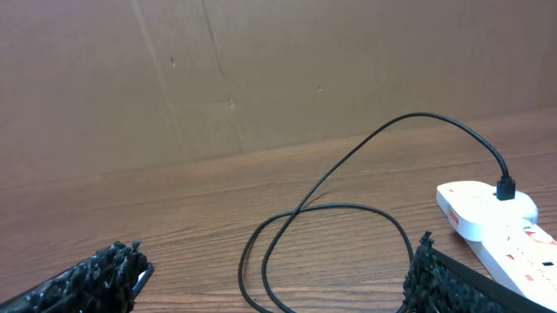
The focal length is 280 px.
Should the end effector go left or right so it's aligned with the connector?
Pretty sure it's right.
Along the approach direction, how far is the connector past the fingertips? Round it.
Approximately 16 centimeters.
